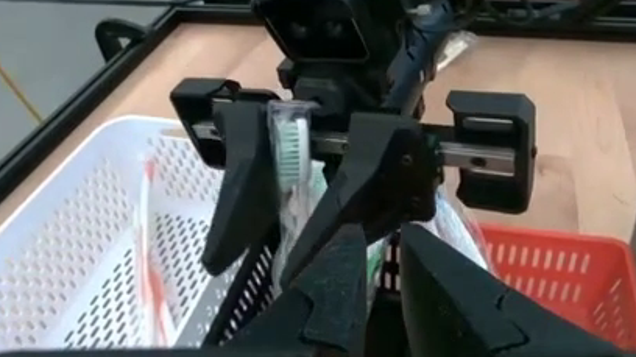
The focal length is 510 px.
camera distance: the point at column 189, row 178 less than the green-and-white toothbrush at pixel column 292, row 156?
no
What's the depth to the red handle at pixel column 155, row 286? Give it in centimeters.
35.2 centimeters
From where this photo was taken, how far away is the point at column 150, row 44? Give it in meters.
0.630 meters
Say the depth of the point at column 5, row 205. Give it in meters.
0.458 meters
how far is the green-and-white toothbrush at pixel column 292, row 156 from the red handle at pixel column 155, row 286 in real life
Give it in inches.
6.8 inches
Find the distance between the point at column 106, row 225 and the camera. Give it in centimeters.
38.9 centimeters
